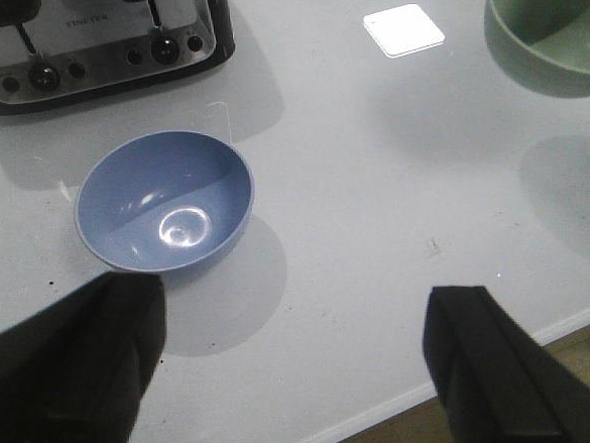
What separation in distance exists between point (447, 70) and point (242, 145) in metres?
0.24

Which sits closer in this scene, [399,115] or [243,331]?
[243,331]

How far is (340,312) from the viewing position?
0.39m

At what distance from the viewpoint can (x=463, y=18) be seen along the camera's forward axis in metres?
0.59

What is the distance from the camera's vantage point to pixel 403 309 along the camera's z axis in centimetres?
38.5

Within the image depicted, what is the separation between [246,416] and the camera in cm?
34.6

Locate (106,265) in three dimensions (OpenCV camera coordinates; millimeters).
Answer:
(-155, 36, 413)

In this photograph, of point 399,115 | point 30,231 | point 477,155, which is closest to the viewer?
point 30,231

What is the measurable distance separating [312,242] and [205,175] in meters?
0.11

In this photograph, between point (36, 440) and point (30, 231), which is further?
point (30, 231)

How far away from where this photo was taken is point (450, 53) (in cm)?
55.1

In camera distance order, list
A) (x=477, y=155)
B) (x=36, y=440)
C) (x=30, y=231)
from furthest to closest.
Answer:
(x=477, y=155) > (x=30, y=231) > (x=36, y=440)

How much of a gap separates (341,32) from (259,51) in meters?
0.10

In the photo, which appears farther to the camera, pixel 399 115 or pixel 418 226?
pixel 399 115

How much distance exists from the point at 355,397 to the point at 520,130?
0.31 meters

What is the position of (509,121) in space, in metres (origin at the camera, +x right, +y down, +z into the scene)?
(0.214, -0.100, 0.489)

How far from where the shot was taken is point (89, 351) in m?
0.09

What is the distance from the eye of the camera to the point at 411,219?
42.8 centimetres

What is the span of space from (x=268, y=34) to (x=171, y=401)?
0.42 meters

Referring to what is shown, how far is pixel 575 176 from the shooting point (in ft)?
1.48

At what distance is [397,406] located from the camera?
34.7 cm

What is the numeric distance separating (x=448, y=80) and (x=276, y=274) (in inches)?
11.50

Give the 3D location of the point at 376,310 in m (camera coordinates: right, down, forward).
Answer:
(0.063, 0.068, 0.385)
